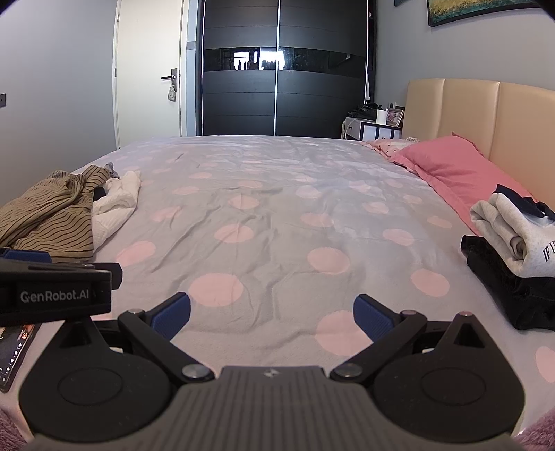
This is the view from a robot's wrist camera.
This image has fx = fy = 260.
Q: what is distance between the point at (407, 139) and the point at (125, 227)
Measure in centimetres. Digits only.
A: 165.4
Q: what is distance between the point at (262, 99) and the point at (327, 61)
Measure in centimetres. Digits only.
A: 77.3
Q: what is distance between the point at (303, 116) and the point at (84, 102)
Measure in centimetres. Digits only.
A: 215.6
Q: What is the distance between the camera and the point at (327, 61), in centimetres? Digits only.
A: 213.0
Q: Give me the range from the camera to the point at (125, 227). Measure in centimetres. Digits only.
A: 47.1
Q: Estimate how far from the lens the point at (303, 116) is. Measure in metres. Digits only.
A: 2.395
